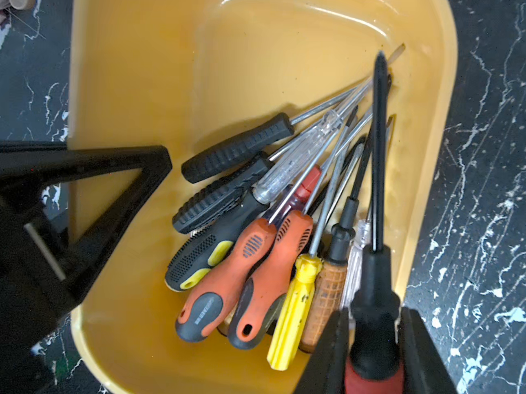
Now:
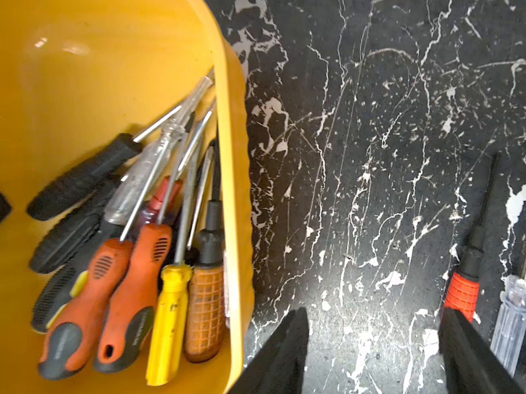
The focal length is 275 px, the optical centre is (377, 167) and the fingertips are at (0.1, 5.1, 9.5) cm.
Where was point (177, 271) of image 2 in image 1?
[312, 263]
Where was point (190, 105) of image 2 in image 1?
[356, 98]
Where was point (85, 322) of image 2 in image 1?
[226, 296]
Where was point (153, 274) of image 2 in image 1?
[292, 262]
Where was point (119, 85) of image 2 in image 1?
[280, 59]
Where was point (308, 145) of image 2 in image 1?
[450, 157]
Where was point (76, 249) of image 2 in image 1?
[215, 217]
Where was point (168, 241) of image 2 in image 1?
[309, 232]
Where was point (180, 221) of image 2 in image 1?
[318, 212]
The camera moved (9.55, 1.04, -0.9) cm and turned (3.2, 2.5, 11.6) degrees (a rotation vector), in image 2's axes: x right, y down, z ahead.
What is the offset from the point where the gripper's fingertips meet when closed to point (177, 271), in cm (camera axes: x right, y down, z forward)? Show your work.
Match in image 1: (312, 263)
Lens distortion: small
Corrected for the turn = (312, 263) rotated by (-3.2, -2.5, -11.6) degrees = (321, 294)
Disparity in x = 321 − 177 = 144 px
Pixels from centre = 321 − 377 = -56 px
Depth = (focal length × move right − pixels from centre × move ahead) ÷ disparity = (275 × 9.55 − (-56) × (-0.9)) ÷ 144 = (2626.25 − 50.4) ÷ 144 = 2575.85 ÷ 144 = 17.9 cm
Right of the camera ≈ -13.1 cm
Down from the camera ≈ 6.3 cm
Offset = (right, down, depth) − fingertips = (-13.1, 6.3, 17.9) − (0.1, 5.1, 9.5) = (-13.2, 1.2, 8.4) cm
If I closed now, would that point be between the fingertips? no
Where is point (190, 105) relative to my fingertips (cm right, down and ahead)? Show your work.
Match in image 1: (356, 98)
Lens distortion: small
Corrected for the turn = (356, 98) rotated by (-3.2, -2.5, -11.6) degrees = (332, 120)
Disparity in x = 332 − 190 = 142 px
Pixels from centre = 332 − 377 = -45 px
Depth = (focal length × move right − pixels from centre × move ahead) ÷ disparity = (275 × 9.55 − (-45) × (-0.9)) ÷ 142 = (2626.25 − 40.5) ÷ 142 = 2585.75 ÷ 142 = 18.2 cm
Right of the camera ≈ -12.4 cm
Down from the camera ≈ -3.8 cm
Offset = (right, down, depth) − fingertips = (-12.4, -3.8, 18.2) − (0.1, 5.1, 9.5) = (-12.5, -8.9, 8.7) cm
If I closed now, would that point be between the fingertips? no
